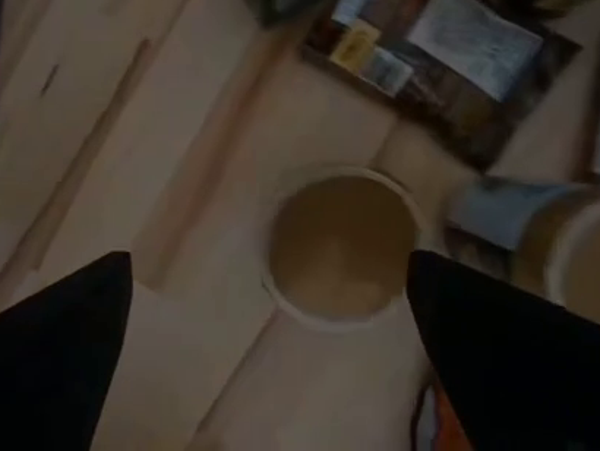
[request] Aligning with the brown packet at (439, 47). Lateral correction? Vertical correction (centimetres)? No need to be exact.
[reply] right by 10 / up by 4
[request] Tell me whether the jaws would still fall short of the brown packet at (439, 47) once pushed 8 cm along their axis.
[reply] Yes.
